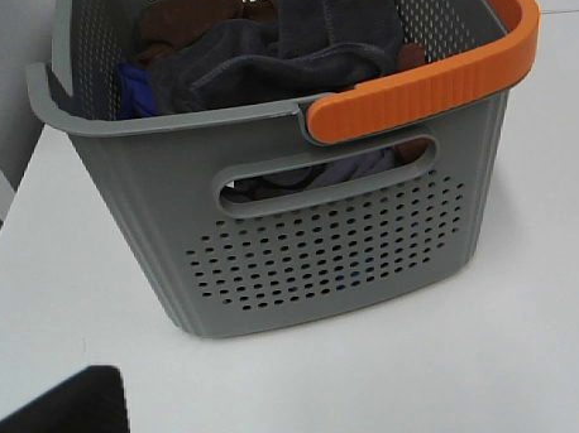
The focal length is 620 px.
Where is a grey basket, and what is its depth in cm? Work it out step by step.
Location: (231, 270)
Edges: (36, 111), (483, 206)
Size in the image = sqrt((483 - 36)^2 + (206 - 111)^2) = 457 px
Real size: about 25.8 cm
Depth = focal length * real size / size in the image = 620 * 25.8 / 457 = 35.0 cm
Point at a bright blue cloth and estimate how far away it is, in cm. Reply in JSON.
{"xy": [137, 91], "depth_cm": 50.1}
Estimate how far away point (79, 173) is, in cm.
55.1
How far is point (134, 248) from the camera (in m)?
0.355
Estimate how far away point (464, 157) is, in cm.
36.0
